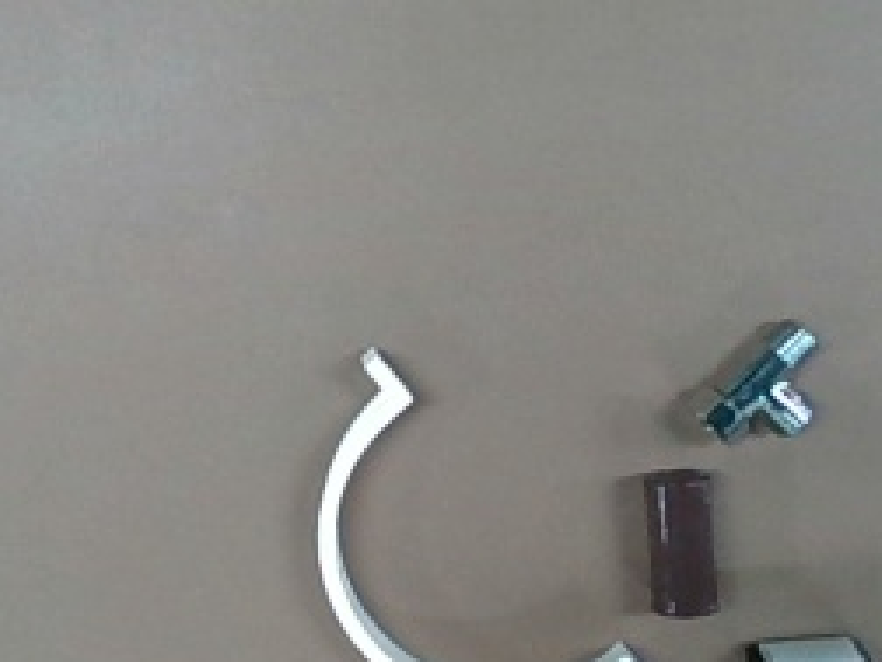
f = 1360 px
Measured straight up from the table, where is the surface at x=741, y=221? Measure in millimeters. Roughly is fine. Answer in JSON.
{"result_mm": 0}
